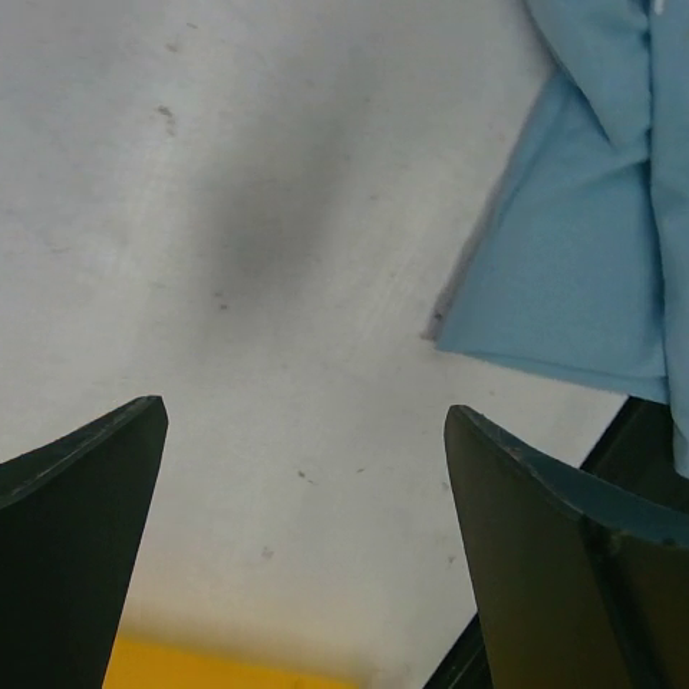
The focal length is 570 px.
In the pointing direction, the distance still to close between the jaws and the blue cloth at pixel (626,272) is 12.4 centimetres.
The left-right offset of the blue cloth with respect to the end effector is 15.2 centimetres right.
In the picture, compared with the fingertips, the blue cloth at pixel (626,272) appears higher.
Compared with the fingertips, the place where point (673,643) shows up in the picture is lower.
